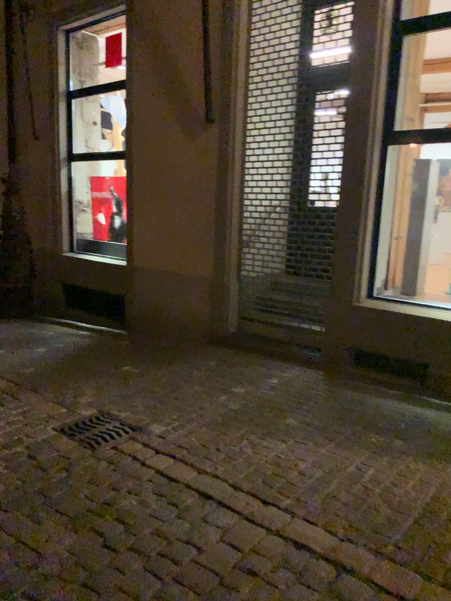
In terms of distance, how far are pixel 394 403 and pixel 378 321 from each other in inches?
29.8

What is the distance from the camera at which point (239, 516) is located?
2.39 m

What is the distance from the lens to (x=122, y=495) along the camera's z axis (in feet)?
8.42

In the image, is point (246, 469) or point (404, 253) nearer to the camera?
point (246, 469)

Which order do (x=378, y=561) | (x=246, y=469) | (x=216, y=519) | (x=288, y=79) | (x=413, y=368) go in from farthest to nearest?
1. (x=288, y=79)
2. (x=413, y=368)
3. (x=246, y=469)
4. (x=216, y=519)
5. (x=378, y=561)

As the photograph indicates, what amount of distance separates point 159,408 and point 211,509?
1320 millimetres

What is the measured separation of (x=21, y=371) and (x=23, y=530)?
98.6 inches

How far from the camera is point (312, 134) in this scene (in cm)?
455

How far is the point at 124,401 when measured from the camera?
12.6 feet

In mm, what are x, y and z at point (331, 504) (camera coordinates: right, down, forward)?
(526, 1040, 2451)

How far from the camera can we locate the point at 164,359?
4.78 metres

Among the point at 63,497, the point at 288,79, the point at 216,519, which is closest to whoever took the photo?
the point at 216,519

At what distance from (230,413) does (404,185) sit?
2339mm

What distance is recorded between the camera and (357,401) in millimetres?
3707

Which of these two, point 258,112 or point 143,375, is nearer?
point 143,375

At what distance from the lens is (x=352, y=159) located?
415 cm

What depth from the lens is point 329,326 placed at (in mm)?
4410

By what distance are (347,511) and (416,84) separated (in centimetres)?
325

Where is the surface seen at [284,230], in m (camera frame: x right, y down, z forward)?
(0.59, -0.63, 4.88)

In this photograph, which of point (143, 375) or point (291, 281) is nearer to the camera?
point (143, 375)

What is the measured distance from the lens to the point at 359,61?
4.03 metres

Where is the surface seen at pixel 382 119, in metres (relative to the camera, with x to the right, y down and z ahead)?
(1.31, -1.44, 4.12)

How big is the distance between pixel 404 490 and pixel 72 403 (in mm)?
2430
